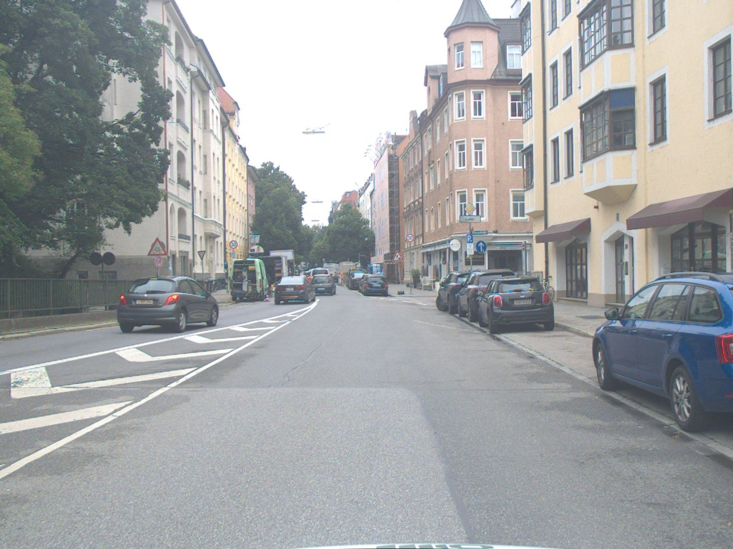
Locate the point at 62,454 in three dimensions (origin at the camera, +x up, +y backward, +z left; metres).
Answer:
(-1.48, -6.47, 2.61)

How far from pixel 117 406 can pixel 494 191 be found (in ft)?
147

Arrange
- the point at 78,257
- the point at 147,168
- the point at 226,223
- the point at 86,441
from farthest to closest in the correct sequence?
the point at 226,223 > the point at 78,257 > the point at 147,168 > the point at 86,441

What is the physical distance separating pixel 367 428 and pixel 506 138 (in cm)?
4646

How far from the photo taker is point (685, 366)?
7.28 m

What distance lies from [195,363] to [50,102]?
1851 cm

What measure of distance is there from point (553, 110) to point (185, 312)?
19.9 meters

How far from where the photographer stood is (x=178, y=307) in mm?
19925

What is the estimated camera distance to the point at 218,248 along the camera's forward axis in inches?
2817

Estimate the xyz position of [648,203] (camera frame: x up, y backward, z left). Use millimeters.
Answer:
(2136, -23125, -8935)

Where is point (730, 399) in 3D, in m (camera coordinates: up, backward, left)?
(-1.05, -6.39, -3.20)

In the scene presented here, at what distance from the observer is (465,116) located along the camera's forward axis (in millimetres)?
51243

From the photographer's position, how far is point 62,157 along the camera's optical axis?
3275 centimetres

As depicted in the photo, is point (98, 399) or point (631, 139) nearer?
point (98, 399)

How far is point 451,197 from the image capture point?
53.1 metres

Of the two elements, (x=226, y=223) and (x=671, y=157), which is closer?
(x=671, y=157)

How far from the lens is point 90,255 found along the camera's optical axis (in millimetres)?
36689

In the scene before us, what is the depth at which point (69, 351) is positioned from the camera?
15.7 meters

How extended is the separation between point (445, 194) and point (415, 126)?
65.5 ft

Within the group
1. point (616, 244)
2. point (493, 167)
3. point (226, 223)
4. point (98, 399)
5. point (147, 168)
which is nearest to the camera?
point (98, 399)

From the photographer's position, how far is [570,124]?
99.2 ft

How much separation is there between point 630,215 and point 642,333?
17138 millimetres

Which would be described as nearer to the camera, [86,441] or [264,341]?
[86,441]
